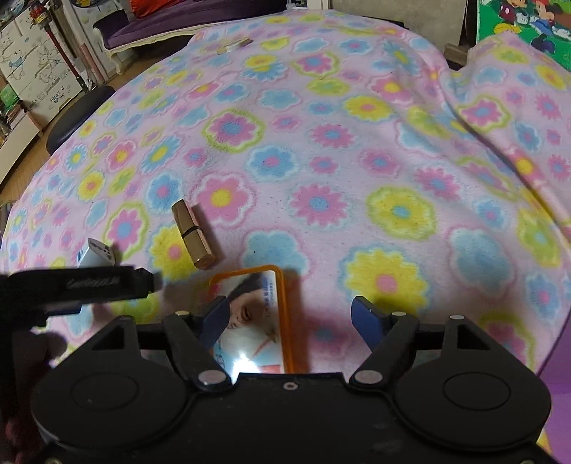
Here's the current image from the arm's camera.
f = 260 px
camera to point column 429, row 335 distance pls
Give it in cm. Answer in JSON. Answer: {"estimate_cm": 8.2}
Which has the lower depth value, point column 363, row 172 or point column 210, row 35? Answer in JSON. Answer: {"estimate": "point column 363, row 172"}
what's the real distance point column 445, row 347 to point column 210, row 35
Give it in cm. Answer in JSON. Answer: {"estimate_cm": 78.2}
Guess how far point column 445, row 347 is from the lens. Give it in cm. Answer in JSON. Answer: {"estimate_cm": 6.7}
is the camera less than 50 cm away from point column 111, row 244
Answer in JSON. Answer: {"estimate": true}
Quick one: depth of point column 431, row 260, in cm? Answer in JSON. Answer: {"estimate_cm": 18.3}
